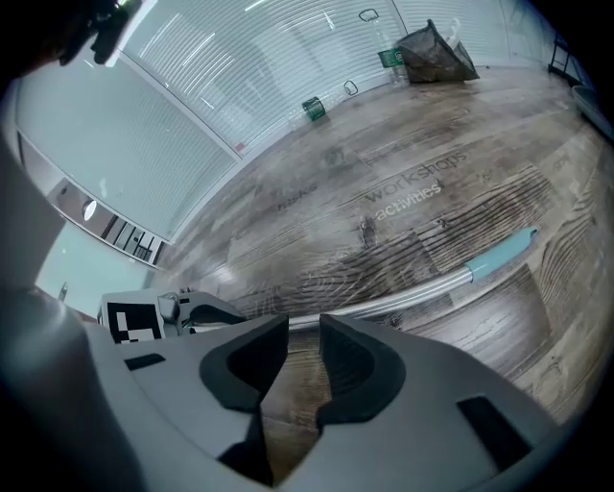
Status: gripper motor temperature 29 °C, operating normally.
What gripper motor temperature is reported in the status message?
The reported gripper motor temperature is 29 °C.
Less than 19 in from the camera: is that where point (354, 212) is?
yep
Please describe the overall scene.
The view is a wide-angle image of an indoor space with a wood-patterned floor, on which some words are printed. A long pole with a coloured end extends across the floor beyond the dark gripper fingers, and a dark bag-like object rests near the glass wall. Behind the glass, horizontal blinds are visible.
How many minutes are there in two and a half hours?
There are 150 minutes in two and a half hours.
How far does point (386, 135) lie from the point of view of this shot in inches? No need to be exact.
10 in or so.
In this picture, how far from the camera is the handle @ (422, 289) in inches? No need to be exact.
Estimated at 5 in.
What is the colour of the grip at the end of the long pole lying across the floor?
Light blue.
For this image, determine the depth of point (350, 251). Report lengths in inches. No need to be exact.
7 in or so.
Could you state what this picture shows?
The picture shows a gripper in front of a long pole above a wood-patterned floor, with glass partitions and a dark bag-like object in the background.
